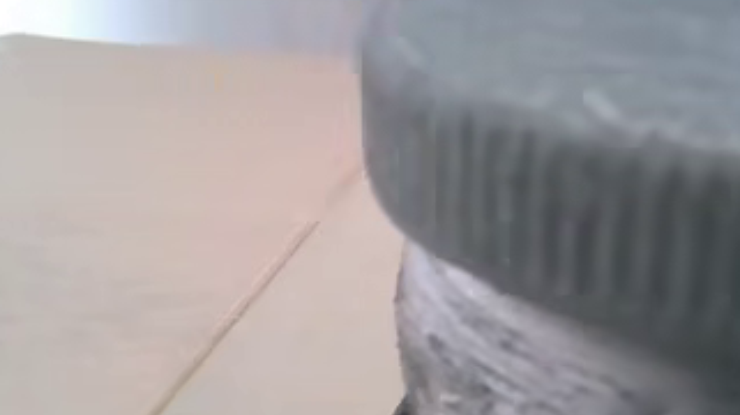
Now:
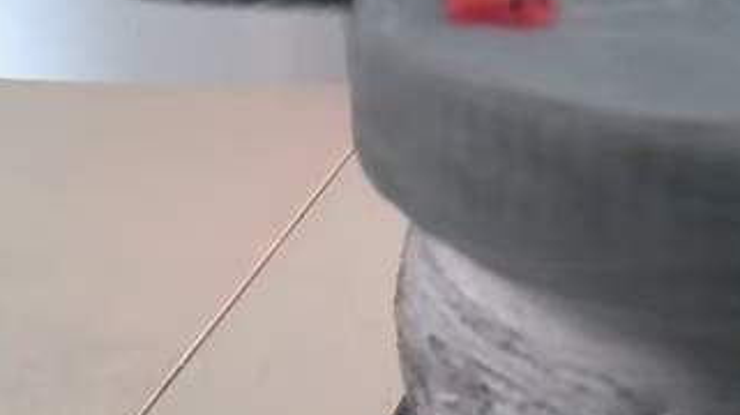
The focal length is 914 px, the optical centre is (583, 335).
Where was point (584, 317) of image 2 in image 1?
moved
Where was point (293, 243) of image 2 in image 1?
[339, 208]
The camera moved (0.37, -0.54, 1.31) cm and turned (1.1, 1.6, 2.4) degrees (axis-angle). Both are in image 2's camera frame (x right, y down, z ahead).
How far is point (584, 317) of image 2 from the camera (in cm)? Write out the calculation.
In image 1: it moved, so can't triangulate
Depth by eye ≈ 5.5 cm
